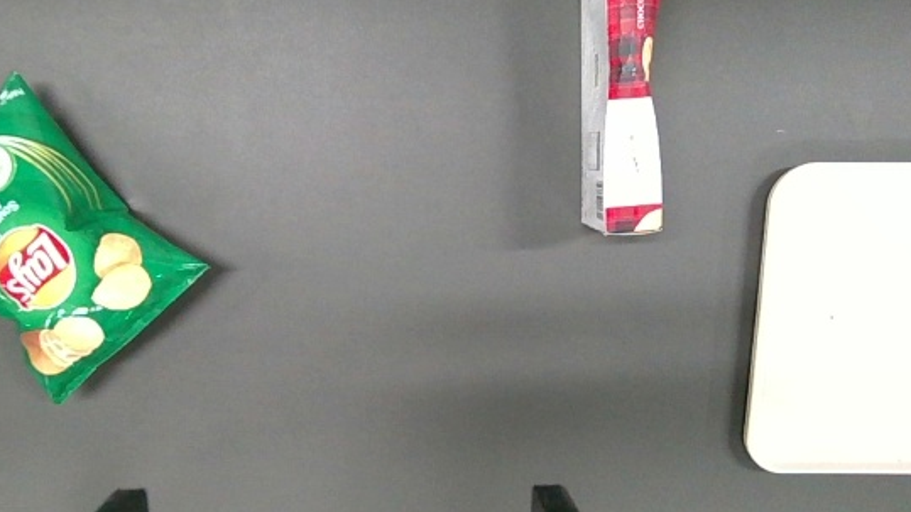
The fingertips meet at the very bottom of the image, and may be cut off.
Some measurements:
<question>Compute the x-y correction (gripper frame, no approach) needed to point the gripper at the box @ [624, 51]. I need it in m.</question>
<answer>It's 0.172 meters to the right and 0.155 meters up in the gripper's frame.</answer>
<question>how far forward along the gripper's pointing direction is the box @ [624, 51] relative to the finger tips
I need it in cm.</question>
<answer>29.4 centimeters in the pointing direction.</answer>
